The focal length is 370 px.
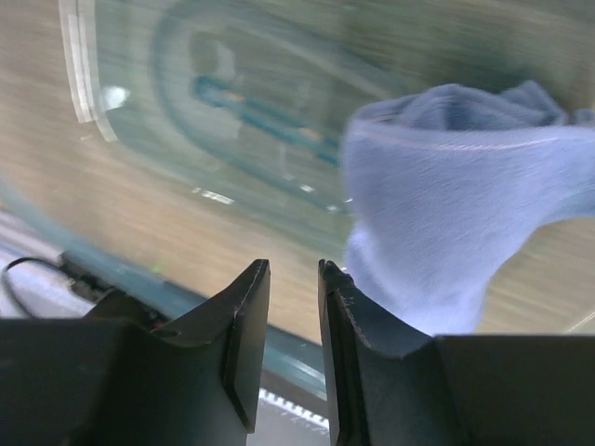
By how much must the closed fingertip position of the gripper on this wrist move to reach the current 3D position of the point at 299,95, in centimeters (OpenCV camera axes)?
(0.3, -9.2, 6.2)

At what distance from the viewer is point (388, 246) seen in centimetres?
15.6

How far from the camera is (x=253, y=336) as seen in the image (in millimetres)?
98

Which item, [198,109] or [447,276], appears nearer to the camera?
[447,276]

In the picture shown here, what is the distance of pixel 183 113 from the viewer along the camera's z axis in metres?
0.247

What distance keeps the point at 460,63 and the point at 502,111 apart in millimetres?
45

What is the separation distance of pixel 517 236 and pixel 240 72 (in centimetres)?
17.1

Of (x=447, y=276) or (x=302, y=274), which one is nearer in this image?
(x=447, y=276)

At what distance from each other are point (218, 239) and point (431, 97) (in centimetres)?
21.1

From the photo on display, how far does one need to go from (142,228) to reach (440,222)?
275mm

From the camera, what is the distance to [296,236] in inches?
10.73

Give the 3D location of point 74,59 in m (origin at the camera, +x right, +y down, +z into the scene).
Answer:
(-0.158, -0.115, 0.254)

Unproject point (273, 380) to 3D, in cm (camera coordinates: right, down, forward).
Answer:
(-2.7, 16.8, 38.6)

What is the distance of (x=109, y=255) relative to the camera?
37.6 cm

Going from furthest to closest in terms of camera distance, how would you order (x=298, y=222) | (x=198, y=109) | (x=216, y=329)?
1. (x=298, y=222)
2. (x=198, y=109)
3. (x=216, y=329)

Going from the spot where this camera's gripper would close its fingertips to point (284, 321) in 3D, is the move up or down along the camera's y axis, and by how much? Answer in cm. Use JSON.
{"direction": "down", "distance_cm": 7.2}

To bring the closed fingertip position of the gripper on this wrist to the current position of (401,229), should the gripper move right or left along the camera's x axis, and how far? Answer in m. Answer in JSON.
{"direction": "right", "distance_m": 0.045}

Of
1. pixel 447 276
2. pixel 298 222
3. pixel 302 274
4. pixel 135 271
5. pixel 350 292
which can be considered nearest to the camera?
pixel 350 292

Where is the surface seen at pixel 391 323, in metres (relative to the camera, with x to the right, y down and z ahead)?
(0.021, 0.023, 0.082)

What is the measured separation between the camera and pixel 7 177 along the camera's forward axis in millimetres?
363

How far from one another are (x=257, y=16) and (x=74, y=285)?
37.0 centimetres

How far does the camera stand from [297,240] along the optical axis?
274mm

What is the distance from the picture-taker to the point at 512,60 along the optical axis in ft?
0.547

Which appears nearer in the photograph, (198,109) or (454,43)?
(454,43)

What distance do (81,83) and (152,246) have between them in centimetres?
14.9

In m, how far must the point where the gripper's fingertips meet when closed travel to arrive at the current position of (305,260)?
0.135

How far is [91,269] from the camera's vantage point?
39.1 centimetres
